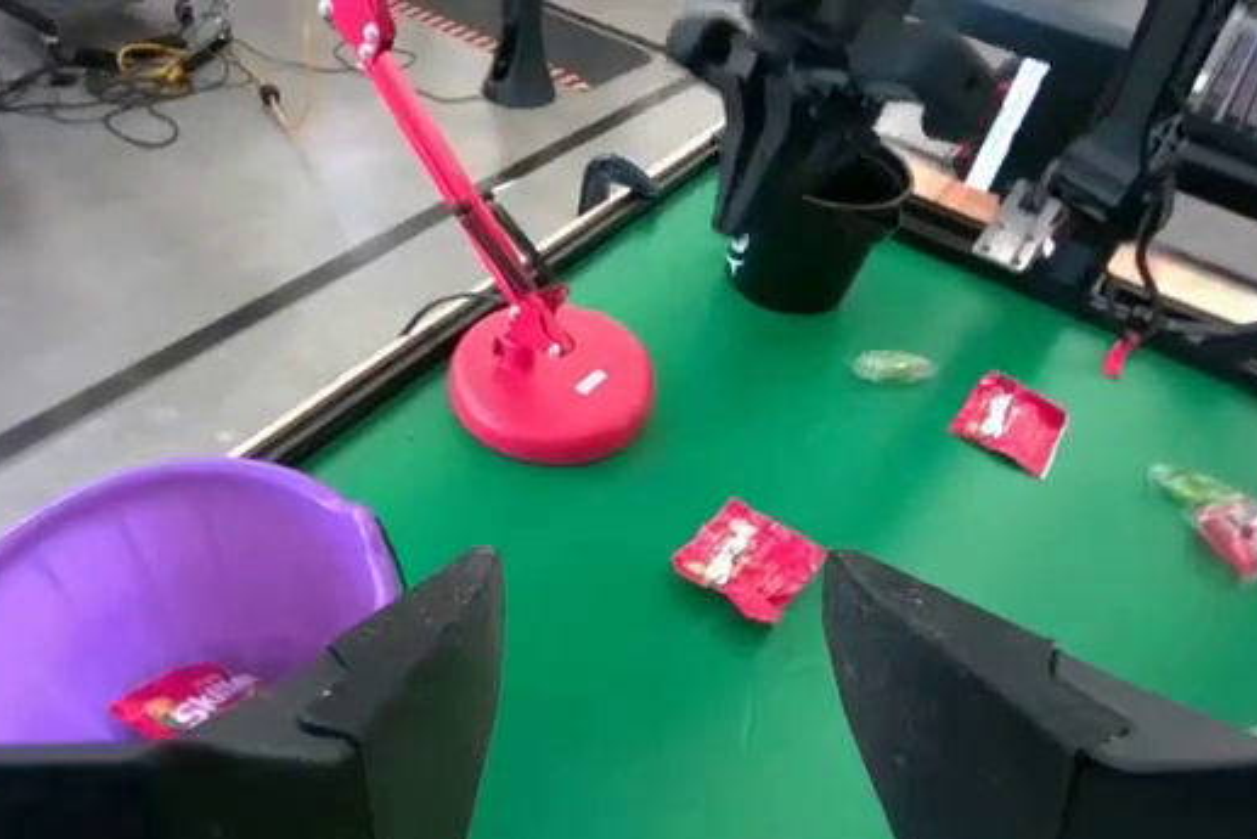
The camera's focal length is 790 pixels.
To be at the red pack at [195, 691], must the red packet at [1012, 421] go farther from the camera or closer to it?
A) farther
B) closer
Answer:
B) closer
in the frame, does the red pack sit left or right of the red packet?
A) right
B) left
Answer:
B) left
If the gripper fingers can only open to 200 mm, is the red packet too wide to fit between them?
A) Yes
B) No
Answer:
B) No
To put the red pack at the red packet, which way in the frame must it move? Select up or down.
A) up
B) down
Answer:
A) up
